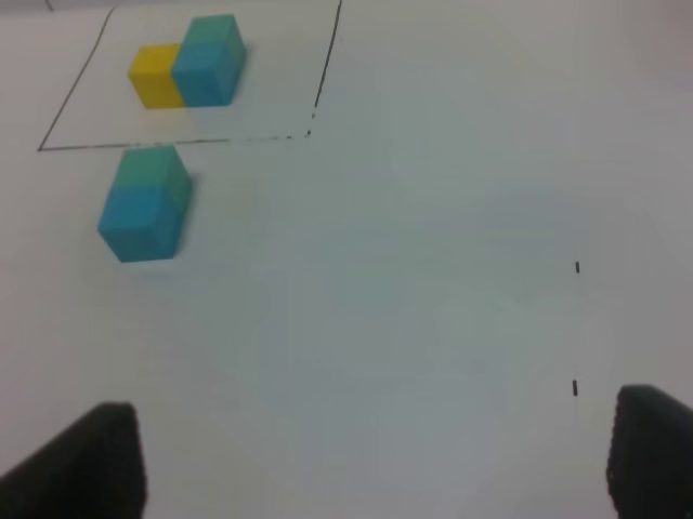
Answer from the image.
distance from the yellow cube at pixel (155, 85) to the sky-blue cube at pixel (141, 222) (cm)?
17.8 centimetres

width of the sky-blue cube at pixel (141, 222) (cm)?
5.9 centimetres

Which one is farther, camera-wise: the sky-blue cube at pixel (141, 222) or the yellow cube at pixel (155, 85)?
The yellow cube

